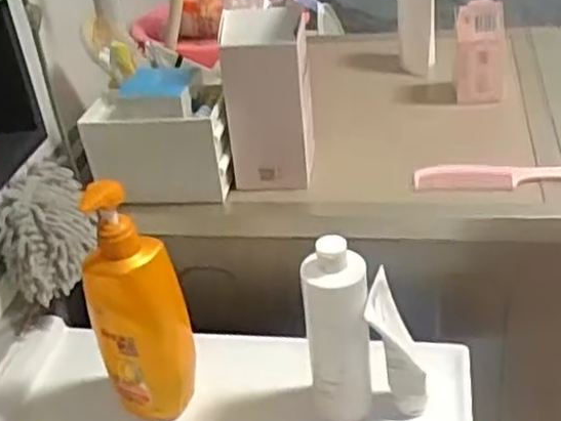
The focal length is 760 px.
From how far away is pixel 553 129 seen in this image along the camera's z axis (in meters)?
1.111

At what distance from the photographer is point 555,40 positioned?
108.1 centimetres

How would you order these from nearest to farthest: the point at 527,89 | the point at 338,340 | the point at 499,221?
the point at 338,340
the point at 499,221
the point at 527,89

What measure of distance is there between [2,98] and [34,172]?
0.146 m

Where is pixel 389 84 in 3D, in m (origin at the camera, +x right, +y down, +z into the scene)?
(0.156, -0.182, 1.103)

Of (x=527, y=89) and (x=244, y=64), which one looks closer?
(x=244, y=64)

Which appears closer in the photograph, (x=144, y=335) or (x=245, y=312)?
(x=144, y=335)

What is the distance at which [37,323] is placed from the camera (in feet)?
2.883

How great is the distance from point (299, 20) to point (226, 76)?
0.100 meters

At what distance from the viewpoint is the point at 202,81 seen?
0.893 metres

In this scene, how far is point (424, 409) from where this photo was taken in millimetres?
754

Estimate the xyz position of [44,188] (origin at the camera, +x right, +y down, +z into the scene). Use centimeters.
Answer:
(-26.0, -2.4, 83.4)

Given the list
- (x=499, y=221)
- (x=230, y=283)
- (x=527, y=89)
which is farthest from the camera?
(x=527, y=89)

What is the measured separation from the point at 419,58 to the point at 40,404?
78.9 centimetres

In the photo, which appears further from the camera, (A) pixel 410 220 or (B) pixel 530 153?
(B) pixel 530 153

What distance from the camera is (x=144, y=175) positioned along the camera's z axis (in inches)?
34.60

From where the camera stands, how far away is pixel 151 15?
1147 millimetres

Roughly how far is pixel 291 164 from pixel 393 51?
405 mm

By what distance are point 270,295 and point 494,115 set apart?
41.8 centimetres

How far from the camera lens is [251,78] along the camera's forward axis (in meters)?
0.836

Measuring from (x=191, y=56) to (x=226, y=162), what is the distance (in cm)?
26.6

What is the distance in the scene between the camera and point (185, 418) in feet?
2.507

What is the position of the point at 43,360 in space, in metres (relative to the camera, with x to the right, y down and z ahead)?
(-0.275, 0.174, 0.875)
